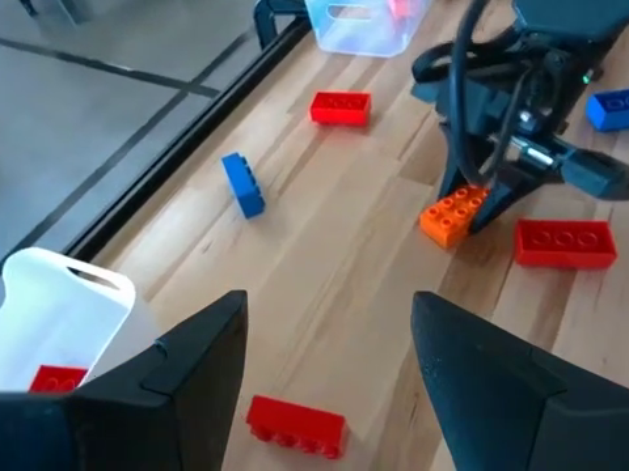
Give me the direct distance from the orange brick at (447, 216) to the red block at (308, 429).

Approximately 204 mm.

